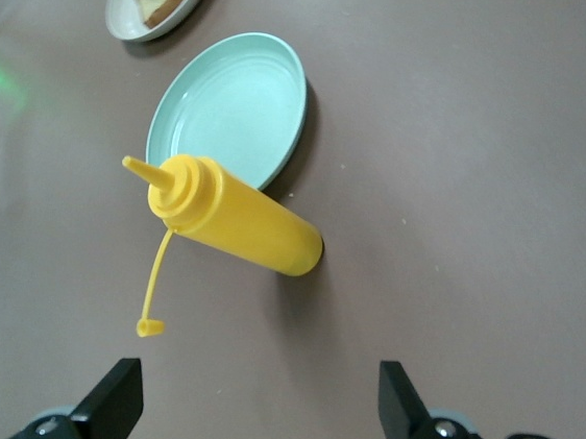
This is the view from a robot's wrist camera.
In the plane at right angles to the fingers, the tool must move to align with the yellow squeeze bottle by 3.6 cm left and 6.4 cm up.
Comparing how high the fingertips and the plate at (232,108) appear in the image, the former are lower.
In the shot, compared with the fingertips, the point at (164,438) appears lower.
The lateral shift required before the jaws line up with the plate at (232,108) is 4.9 cm left.
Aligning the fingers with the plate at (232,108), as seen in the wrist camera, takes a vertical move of 14.8 cm up.
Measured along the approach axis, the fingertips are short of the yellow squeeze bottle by 5.9 cm.
